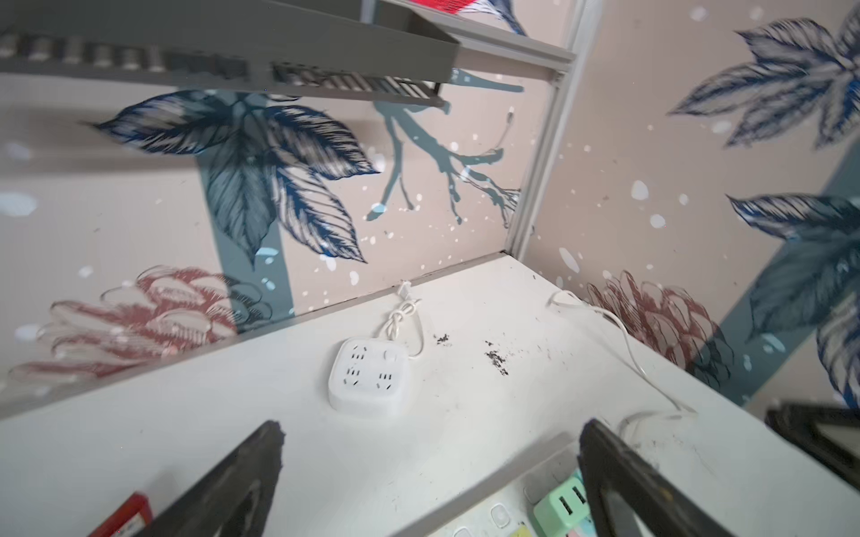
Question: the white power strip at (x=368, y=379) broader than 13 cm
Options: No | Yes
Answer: No

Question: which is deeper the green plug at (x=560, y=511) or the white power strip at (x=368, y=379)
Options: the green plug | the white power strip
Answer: the white power strip

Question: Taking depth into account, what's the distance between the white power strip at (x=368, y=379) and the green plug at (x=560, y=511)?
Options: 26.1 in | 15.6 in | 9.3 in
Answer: 9.3 in

